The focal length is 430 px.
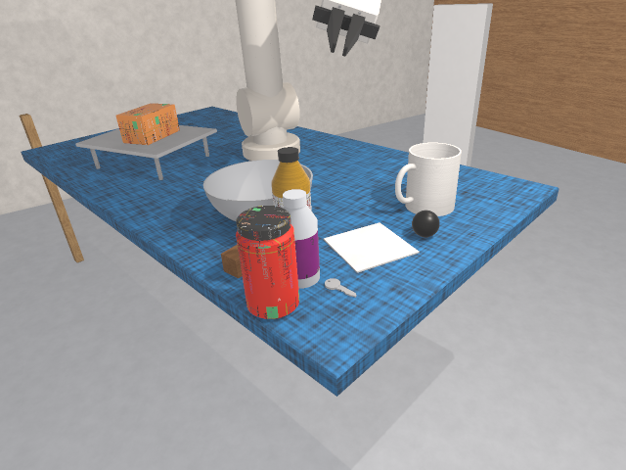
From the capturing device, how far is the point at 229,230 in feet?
2.410

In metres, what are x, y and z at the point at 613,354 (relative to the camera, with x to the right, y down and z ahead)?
(1.140, 0.454, 1.631)

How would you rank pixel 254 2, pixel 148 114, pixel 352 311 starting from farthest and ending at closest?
pixel 148 114, pixel 254 2, pixel 352 311

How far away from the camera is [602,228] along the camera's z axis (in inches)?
96.27

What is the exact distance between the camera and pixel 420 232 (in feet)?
2.185

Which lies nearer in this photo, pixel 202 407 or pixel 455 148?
pixel 455 148

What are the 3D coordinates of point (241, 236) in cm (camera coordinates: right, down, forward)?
(-8.1, 0.2, 48.5)

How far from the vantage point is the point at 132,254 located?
245.3 cm

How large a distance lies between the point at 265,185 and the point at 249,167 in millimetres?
45

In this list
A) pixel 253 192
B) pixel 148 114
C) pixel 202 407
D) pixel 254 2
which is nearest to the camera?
pixel 253 192

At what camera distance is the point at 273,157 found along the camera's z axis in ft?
3.308

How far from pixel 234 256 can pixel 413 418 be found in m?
1.107

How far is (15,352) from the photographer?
1803mm

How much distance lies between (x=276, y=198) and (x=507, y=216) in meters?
0.397

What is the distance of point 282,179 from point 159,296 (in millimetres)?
1682

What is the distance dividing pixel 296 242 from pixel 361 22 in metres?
0.392

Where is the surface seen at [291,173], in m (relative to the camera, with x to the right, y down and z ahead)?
(-0.030, -0.086, 0.608)

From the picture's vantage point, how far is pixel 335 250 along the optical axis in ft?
2.163

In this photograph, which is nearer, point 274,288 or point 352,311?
point 274,288

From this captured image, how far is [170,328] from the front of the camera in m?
1.884

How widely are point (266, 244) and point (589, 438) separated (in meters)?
1.407

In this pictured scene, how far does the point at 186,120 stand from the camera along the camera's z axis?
1403 millimetres
